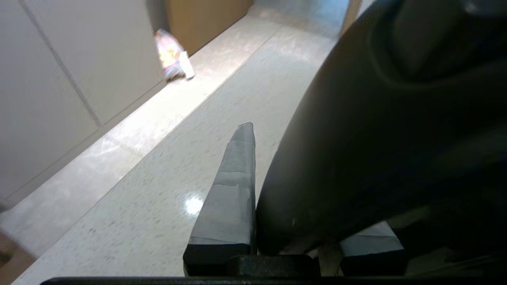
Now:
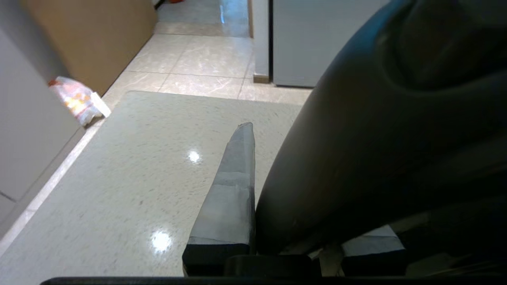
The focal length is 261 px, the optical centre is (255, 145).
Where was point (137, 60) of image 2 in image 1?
[226, 34]
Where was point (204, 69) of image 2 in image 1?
[285, 59]
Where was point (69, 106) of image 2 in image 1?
[160, 58]
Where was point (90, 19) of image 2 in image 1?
out of view
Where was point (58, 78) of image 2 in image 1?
[159, 30]
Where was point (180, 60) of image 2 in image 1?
[265, 45]
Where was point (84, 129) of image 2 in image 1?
[166, 82]
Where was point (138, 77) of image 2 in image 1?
[223, 49]
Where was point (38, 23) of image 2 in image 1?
out of view
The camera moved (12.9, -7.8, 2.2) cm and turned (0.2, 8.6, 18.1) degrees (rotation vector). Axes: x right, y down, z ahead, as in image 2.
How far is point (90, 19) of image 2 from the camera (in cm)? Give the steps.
In image 1: out of view, so can't triangulate
Estimated depth ~ 183.8 cm
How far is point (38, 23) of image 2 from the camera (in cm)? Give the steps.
In image 1: out of view, so can't triangulate
Estimated depth ~ 148.6 cm
